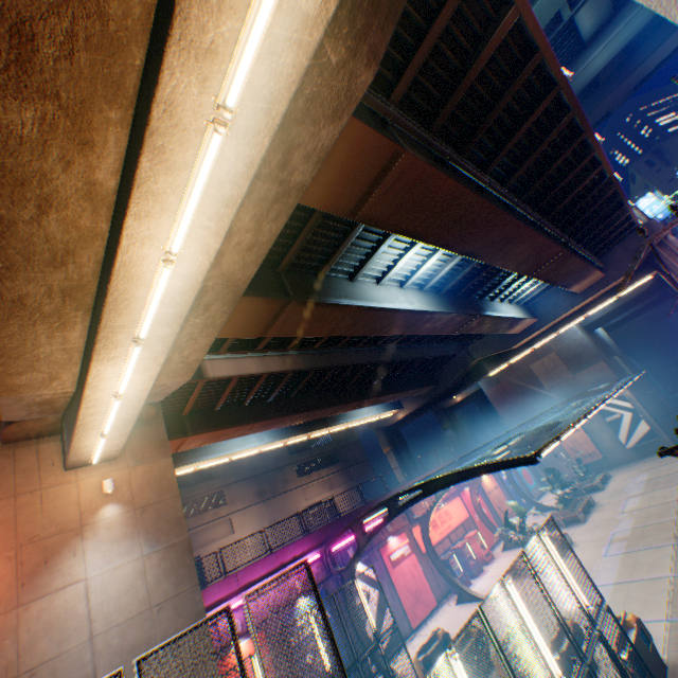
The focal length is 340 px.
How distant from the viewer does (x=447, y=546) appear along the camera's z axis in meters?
24.3

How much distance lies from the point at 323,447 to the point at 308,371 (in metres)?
30.4

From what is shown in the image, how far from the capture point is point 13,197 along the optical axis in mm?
4621

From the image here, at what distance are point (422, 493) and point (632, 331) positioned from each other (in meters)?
80.5

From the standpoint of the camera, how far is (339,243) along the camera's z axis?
1190 cm

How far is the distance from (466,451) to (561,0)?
3462 cm

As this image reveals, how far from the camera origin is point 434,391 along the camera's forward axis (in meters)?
35.5

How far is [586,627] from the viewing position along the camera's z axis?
889cm

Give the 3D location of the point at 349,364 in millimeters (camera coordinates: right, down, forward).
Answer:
(689, 1776, 23203)

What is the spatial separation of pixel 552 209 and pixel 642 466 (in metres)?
26.2

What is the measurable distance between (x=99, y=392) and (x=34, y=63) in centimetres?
680

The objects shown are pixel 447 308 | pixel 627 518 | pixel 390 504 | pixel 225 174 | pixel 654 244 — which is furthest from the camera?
pixel 654 244

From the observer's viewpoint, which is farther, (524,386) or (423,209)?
(524,386)

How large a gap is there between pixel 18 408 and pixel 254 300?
6.94 meters

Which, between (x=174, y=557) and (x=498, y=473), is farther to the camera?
(x=498, y=473)

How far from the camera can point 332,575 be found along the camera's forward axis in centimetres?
1783

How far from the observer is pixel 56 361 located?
7.67m

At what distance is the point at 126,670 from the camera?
9570mm

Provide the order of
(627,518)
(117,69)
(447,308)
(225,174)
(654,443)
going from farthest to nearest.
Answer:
(654,443), (627,518), (447,308), (225,174), (117,69)

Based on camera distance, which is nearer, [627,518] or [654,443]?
[627,518]

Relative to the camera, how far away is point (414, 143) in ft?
29.9

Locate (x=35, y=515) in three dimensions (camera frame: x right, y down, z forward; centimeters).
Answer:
(-923, 536, 1030)

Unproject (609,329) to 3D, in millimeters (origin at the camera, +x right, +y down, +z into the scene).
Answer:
(38275, -1273, 47938)
